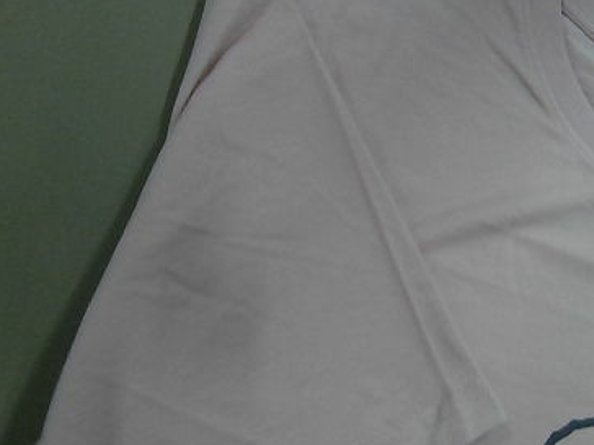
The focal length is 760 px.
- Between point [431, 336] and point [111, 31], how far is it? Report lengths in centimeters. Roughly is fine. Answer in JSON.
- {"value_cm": 15}
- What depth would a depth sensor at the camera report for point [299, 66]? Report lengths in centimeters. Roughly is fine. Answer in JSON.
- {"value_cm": 29}
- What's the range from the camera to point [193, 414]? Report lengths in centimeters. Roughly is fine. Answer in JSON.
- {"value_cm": 24}
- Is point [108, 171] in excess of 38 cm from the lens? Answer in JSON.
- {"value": false}
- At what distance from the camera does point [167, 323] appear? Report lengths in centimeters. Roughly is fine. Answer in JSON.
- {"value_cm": 25}
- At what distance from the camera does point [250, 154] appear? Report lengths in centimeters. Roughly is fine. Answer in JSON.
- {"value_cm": 27}
